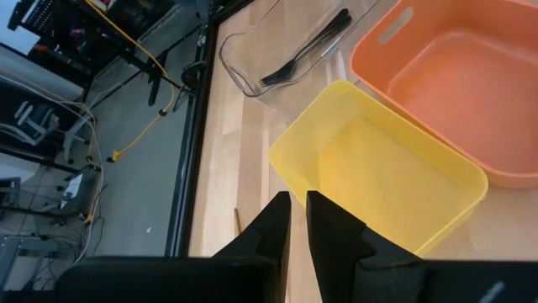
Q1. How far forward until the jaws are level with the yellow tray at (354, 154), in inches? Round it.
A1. 9

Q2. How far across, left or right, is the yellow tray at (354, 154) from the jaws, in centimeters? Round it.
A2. right 9

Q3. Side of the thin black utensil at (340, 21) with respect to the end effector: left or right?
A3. right

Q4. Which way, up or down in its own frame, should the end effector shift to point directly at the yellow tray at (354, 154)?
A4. down

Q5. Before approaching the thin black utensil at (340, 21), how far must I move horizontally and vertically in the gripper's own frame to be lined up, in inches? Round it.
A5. right 4, up 4

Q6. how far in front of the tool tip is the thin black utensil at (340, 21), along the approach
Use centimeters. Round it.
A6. 38

